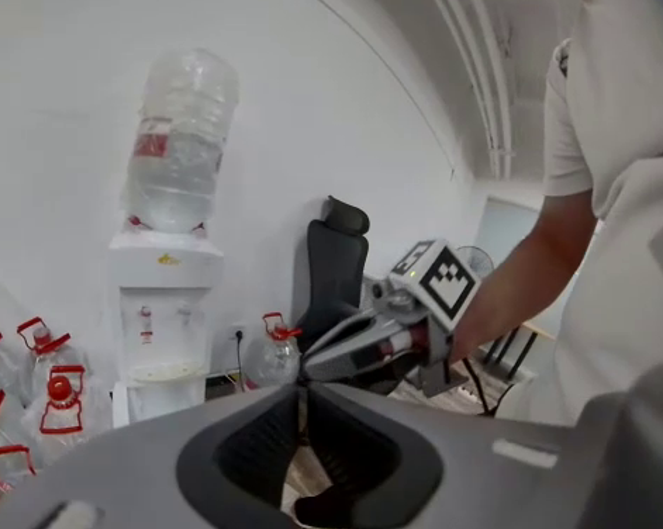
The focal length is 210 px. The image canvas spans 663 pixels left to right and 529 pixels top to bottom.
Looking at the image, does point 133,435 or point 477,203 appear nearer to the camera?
point 133,435

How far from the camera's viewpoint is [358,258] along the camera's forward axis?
4.071 ft

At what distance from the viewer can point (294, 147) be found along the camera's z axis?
89.2 centimetres

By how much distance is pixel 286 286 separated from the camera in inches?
41.87

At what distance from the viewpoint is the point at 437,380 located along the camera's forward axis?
0.693 feet

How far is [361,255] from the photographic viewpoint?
1257 millimetres

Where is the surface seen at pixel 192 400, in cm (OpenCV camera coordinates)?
(-53.7, 54.0, 62.6)

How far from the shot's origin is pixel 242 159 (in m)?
0.752

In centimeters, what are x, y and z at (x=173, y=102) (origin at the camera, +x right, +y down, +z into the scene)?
(-34.5, -39.6, 35.1)

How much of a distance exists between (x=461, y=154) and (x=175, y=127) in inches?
109.87

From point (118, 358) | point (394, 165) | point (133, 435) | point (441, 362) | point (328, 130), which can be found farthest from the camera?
point (394, 165)

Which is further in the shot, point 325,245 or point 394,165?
point 394,165

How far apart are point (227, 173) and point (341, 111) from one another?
27.40 inches

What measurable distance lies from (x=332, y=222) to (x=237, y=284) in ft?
1.806

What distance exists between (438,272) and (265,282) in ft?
2.888

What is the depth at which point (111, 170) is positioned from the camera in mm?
420

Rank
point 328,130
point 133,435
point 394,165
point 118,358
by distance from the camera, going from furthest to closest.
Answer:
point 394,165 > point 328,130 > point 118,358 > point 133,435

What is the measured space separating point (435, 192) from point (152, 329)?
7.479 ft

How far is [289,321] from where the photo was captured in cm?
113.6

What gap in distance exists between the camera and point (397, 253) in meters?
1.725

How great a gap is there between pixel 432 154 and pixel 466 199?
1281 millimetres

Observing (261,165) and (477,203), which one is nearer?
(261,165)

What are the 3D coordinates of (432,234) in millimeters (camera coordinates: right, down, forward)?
(1027, -312, 2115)
